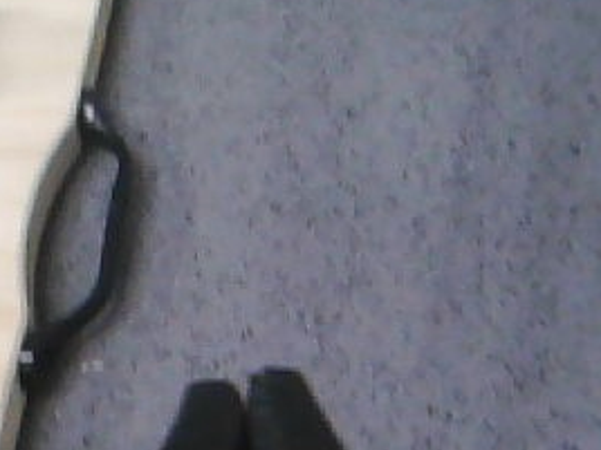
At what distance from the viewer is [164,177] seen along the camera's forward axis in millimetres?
365

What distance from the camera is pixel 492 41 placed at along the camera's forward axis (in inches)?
16.02

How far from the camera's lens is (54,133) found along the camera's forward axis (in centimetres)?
35.5

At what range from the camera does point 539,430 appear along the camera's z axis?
0.987 ft

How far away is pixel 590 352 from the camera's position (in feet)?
1.04

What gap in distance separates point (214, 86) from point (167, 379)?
0.410ft

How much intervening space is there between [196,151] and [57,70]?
2.24 inches

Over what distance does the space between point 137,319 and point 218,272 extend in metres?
0.03

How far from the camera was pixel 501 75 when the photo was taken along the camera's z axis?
395mm

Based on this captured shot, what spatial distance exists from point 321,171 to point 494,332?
0.08 metres

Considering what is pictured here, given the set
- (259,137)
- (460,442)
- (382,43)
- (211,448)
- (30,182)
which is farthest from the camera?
(382,43)

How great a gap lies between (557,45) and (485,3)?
3.5cm

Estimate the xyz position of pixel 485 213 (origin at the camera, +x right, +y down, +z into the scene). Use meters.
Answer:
(0.059, -0.004, 0.351)

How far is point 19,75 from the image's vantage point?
1.231 ft

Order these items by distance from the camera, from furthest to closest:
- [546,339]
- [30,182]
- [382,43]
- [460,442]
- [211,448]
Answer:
[382,43]
[30,182]
[546,339]
[460,442]
[211,448]

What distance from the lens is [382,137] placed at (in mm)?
375

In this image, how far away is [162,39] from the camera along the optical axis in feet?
1.35

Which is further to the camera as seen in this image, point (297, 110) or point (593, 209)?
point (297, 110)

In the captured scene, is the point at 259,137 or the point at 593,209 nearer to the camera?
the point at 593,209

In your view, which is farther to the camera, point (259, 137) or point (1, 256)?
point (259, 137)

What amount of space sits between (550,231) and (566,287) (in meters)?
0.02

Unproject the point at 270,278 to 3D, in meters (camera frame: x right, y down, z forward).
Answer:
(-0.009, 0.016, 0.336)

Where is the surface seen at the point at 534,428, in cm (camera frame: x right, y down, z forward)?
(6.2, 5.4, 30.1)
